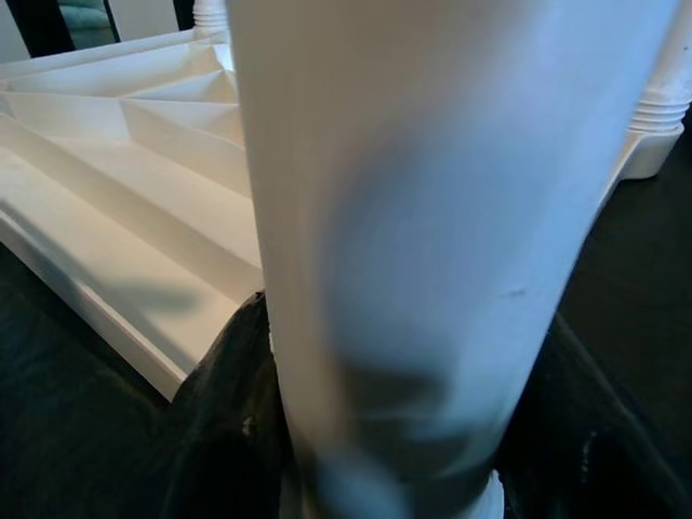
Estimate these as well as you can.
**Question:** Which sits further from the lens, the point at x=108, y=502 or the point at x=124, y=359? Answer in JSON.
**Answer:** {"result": "point at x=124, y=359"}

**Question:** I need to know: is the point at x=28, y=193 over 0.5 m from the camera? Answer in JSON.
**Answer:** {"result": false}

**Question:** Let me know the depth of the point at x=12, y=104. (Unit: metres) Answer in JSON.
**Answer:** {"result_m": 0.293}

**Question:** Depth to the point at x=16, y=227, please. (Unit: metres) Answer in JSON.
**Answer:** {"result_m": 0.194}

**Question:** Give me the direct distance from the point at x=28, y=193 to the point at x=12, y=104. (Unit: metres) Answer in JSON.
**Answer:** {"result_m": 0.119}

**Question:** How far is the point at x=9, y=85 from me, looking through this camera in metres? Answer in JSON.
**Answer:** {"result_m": 0.319}

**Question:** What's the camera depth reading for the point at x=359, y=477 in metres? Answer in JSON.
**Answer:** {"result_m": 0.061}

